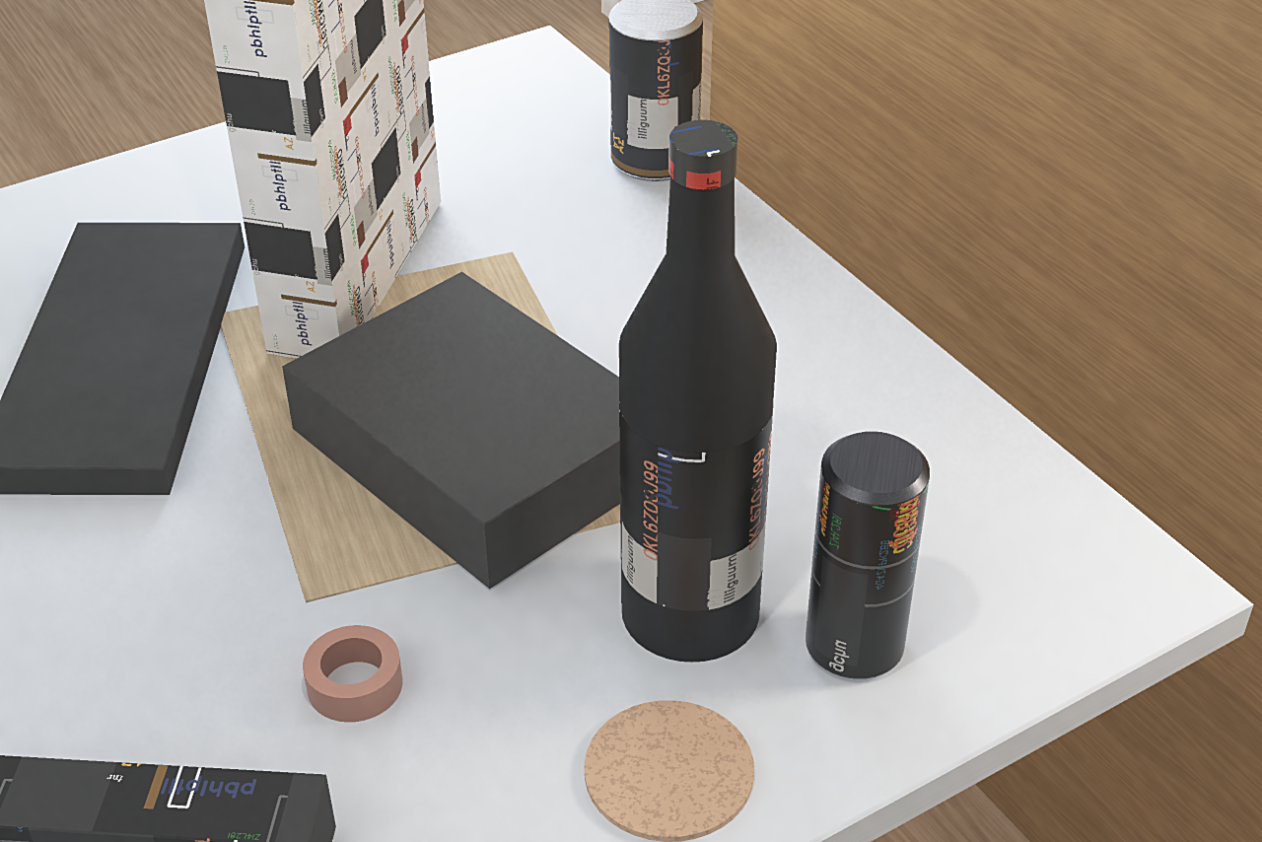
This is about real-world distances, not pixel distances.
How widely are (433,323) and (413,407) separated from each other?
3.12 inches

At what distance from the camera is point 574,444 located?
0.991 m

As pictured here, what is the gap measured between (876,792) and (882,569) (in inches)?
4.37

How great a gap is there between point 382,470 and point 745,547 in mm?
234

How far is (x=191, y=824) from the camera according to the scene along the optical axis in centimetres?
80.8

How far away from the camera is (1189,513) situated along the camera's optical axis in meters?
1.253

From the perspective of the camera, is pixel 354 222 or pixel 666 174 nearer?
pixel 354 222

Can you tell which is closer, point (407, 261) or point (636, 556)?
point (636, 556)

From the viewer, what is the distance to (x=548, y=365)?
1.044 metres

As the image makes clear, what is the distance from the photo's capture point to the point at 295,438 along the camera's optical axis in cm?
107.3

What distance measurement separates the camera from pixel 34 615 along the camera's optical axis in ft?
3.164

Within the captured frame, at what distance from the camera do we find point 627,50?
1.222 meters

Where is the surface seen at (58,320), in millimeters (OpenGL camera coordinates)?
(-368, 64, -1129)

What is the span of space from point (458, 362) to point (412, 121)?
217 millimetres

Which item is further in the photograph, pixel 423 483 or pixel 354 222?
pixel 354 222

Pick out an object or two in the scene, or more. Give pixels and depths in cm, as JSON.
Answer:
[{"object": "bottle", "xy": [695, 421], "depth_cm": 82.6}]

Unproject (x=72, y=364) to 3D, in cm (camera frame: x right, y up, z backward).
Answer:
(-34.8, 3.5, -109.5)

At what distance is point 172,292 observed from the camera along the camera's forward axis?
1.152 metres
